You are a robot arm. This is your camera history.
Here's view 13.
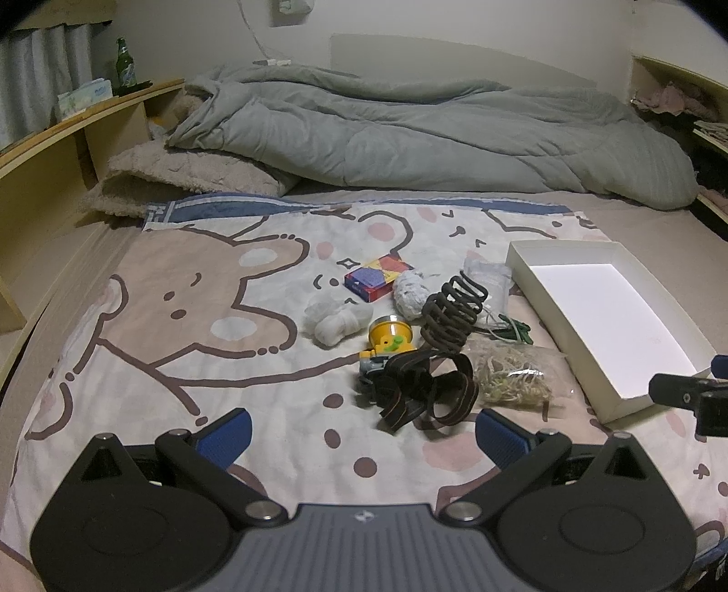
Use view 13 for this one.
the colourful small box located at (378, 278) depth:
49 centimeters
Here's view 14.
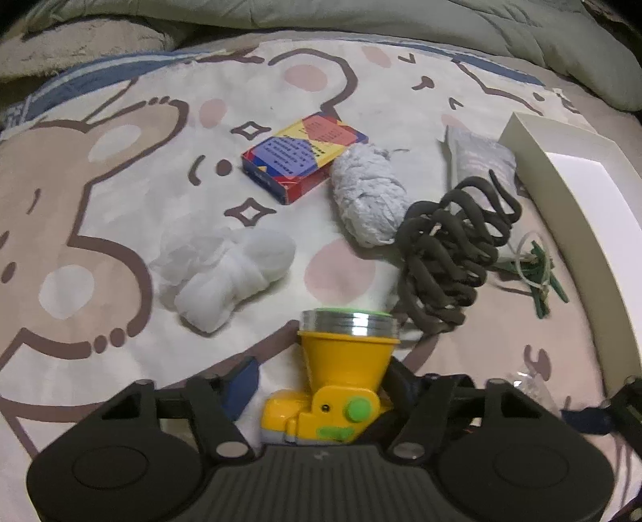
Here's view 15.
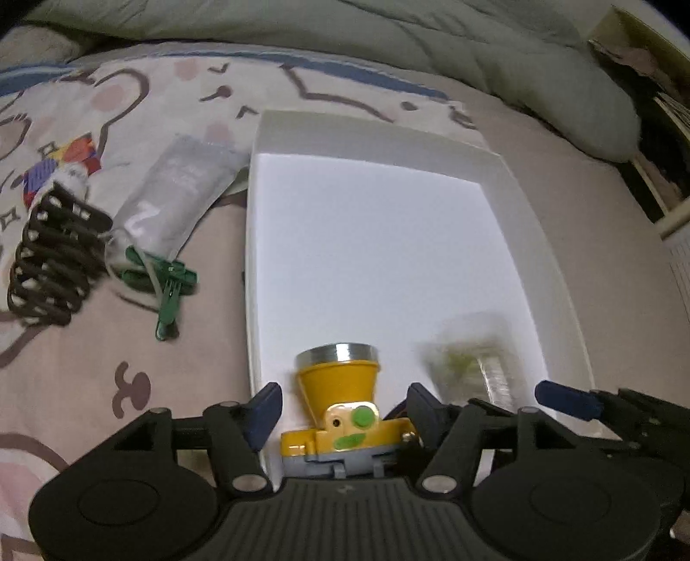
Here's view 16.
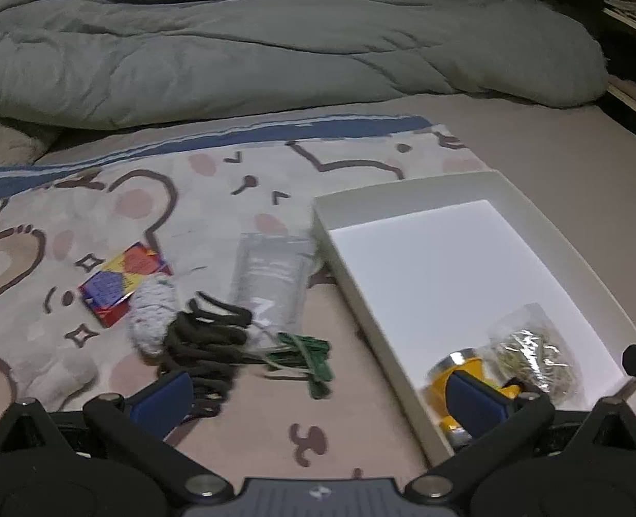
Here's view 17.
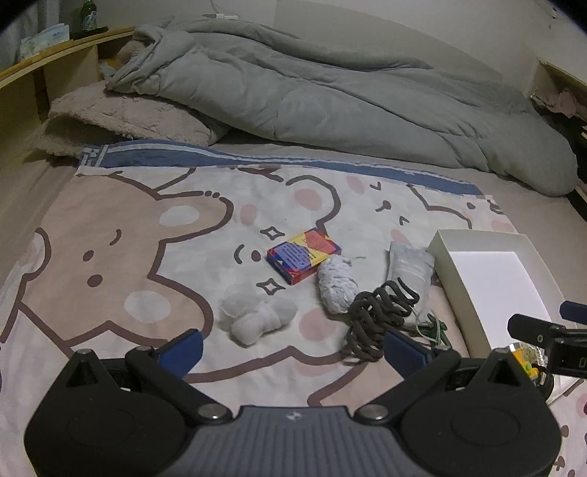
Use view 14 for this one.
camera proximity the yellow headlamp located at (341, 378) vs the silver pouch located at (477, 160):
the yellow headlamp
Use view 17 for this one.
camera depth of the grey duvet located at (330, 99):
61 centimeters
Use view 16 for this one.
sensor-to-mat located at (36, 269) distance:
37 centimeters
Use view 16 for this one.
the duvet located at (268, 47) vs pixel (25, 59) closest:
pixel (25, 59)
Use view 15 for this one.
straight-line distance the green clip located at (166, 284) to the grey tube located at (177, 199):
8 centimeters
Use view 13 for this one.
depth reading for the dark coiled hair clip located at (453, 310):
39 centimeters
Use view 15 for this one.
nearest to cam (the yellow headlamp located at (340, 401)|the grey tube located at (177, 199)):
the yellow headlamp
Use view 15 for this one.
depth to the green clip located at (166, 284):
18 centimeters
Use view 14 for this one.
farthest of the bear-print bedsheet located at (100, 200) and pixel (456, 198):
the bear-print bedsheet located at (100, 200)
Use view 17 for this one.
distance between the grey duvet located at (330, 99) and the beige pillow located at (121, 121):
51 centimeters
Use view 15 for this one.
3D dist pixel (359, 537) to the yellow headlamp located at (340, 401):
12 centimeters
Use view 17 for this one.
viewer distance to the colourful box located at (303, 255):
38 centimeters
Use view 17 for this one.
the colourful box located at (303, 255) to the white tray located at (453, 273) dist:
23 centimeters
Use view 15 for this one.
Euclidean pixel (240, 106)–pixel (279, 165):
11 centimeters
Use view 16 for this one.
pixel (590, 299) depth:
37 centimeters
